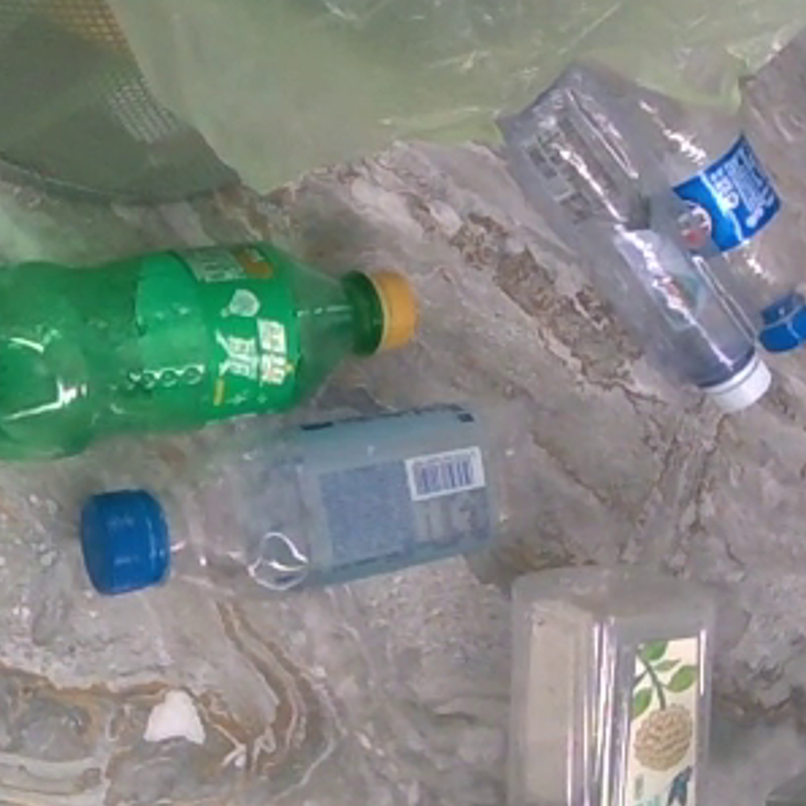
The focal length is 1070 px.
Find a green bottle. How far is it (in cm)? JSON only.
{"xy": [158, 347], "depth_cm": 32.7}
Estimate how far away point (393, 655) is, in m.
0.422
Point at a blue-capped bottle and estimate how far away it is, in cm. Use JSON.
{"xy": [304, 515], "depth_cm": 34.8}
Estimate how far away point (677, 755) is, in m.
0.356
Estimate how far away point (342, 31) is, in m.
0.144
